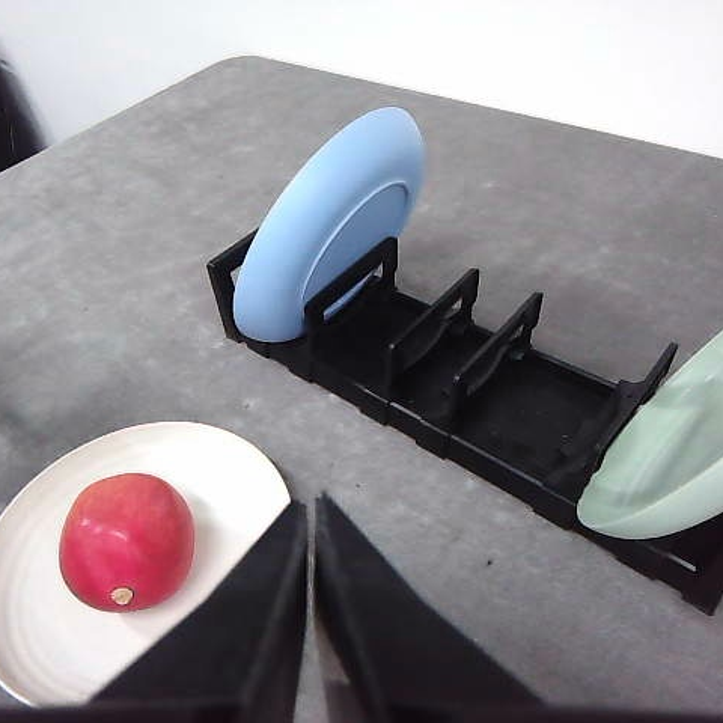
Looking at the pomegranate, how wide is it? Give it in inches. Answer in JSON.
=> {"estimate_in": 2.9}
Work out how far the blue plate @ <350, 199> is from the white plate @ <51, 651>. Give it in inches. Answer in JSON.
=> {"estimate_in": 13.0}
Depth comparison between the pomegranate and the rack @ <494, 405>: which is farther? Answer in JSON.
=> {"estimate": "rack"}
